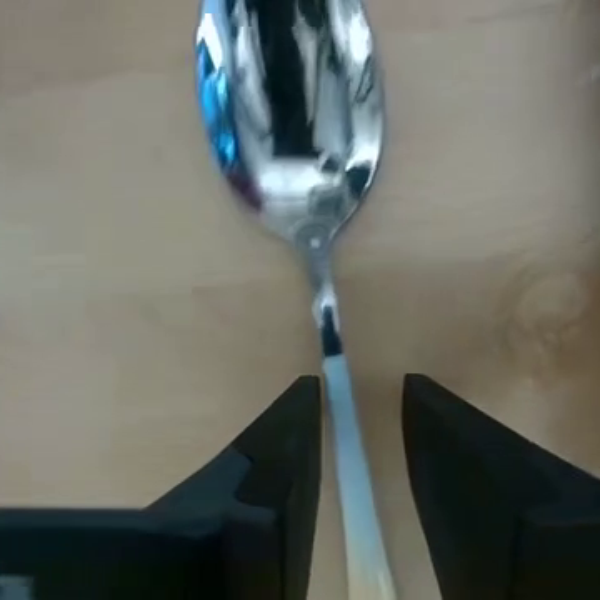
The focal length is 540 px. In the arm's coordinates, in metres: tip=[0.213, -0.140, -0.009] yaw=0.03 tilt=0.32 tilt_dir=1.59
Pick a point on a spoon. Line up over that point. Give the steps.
Spoon: pixel (297, 115)
Where the gripper would land: (347, 386)
Error right in the picture ≈ -0.010 m
Error up in the picture ≈ 0.058 m
Picture right, in the arm's axes = (cos(yaw), sin(yaw)) = (cos(0.03), sin(0.03)) = (1.000, 0.030)
Picture up, in the arm's axes = (-sin(yaw), cos(yaw)) = (-0.030, 1.000)
Move = error right · picture right + error up · picture up = -0.010 · (1.000, 0.030) + 0.058 · (-0.030, 1.000) = (-0.012, 0.058) m
New position = tip + move = (0.213, -0.140) + (-0.012, 0.058) = (0.201, -0.082) m
Length of the move = √((-0.012)² + 0.058²) = 0.059 m
Already lined up (within 0.02 m)? 0.059 ≥ 0.02, so no
